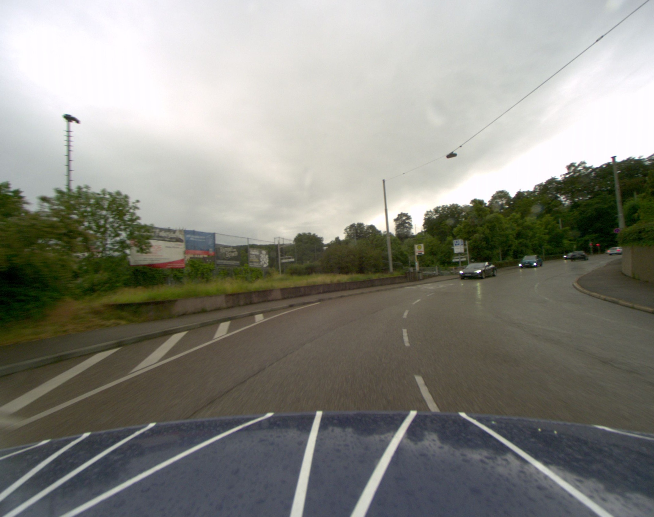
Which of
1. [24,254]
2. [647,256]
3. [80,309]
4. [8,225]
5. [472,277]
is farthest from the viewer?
[472,277]

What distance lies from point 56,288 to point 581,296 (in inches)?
741

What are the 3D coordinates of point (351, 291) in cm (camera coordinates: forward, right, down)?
(1785, 152, 217)

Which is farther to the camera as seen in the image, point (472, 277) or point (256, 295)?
point (472, 277)

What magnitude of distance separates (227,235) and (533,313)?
22.9 metres

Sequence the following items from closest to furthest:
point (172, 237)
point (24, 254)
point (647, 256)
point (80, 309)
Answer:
point (24, 254) < point (80, 309) < point (647, 256) < point (172, 237)

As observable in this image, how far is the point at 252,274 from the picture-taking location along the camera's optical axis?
27894 mm

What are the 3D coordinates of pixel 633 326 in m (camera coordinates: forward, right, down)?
(7.41, 8.00, 1.80)

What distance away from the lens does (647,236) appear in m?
13.3

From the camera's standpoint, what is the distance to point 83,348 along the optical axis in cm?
538

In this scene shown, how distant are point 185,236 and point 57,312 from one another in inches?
605

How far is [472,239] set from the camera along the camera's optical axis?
126 feet

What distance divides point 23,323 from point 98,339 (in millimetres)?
1766

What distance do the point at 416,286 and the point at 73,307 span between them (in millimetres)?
19166

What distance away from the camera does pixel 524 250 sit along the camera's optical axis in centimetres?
5114

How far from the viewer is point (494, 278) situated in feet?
79.8

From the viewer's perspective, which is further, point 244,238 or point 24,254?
point 244,238

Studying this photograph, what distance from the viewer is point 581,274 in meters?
21.8

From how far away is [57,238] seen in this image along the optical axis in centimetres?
655

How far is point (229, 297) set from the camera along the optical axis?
1064 centimetres

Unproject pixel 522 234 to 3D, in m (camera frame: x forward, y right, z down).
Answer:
(52.10, 35.53, -4.21)

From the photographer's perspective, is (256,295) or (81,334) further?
(256,295)

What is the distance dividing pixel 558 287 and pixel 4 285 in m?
22.2
